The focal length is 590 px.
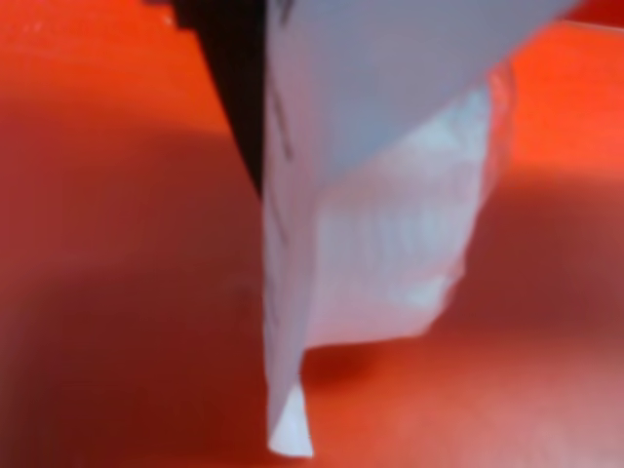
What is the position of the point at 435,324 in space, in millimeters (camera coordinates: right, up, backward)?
(23, -18, -110)

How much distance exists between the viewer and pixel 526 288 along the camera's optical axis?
0.113 metres

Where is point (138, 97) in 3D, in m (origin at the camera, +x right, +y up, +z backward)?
(-0.042, 0.032, -0.146)

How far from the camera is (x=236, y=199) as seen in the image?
12.8 centimetres

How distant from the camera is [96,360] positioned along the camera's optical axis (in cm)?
10.8

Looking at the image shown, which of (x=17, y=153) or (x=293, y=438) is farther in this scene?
(x=17, y=153)

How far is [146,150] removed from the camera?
5.35 inches

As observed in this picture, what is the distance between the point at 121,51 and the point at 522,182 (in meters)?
0.104

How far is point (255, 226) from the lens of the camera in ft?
0.406

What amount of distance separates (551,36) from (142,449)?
134mm

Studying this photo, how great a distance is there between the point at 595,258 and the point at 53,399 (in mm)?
104

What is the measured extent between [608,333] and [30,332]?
0.106 metres

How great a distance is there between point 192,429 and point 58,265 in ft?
0.145

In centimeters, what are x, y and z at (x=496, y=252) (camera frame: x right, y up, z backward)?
(3.6, -0.5, -11.8)

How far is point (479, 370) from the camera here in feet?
0.343

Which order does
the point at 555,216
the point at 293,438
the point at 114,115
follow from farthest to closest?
the point at 114,115 > the point at 555,216 > the point at 293,438

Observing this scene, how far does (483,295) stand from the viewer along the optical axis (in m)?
0.113

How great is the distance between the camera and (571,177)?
0.127 metres

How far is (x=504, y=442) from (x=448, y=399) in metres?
0.011

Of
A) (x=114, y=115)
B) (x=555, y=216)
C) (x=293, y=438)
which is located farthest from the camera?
(x=114, y=115)

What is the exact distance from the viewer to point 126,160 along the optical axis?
0.441 ft
